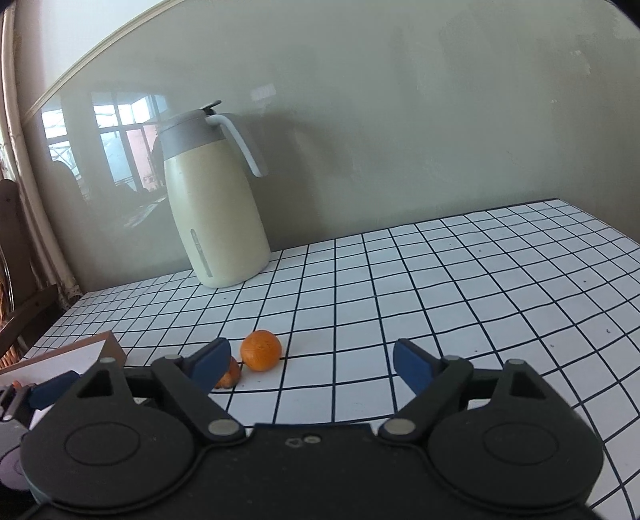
Give me the width of the mandarin @ (260, 350), please. 3.9 centimetres
From where this photo was taken, how far away is the mandarin @ (260, 350)? 25.6 centimetres
